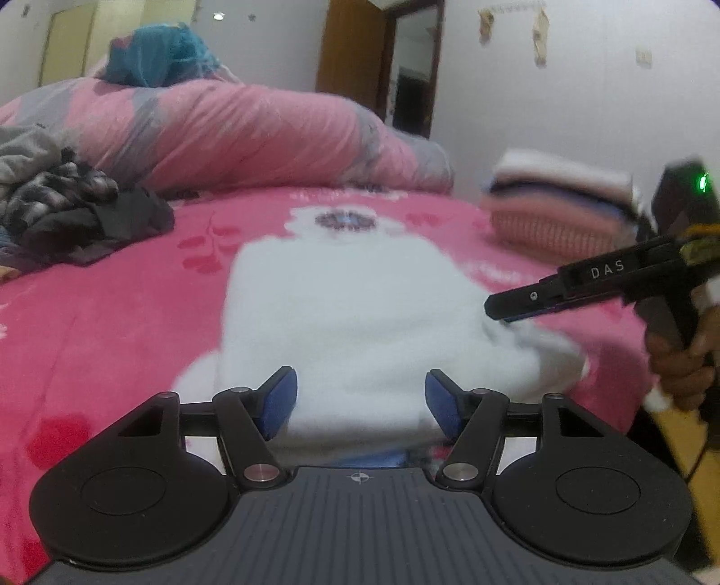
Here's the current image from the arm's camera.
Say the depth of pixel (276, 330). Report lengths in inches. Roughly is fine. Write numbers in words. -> Seven inches.
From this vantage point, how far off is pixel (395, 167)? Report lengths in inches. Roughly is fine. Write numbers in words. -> Forty-one inches.
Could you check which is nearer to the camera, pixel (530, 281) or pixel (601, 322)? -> Pixel (601, 322).
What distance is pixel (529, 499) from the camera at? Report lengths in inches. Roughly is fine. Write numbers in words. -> Two inches.
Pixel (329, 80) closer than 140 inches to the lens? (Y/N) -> Y.
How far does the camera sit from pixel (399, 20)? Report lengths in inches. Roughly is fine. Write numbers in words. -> Ninety inches.
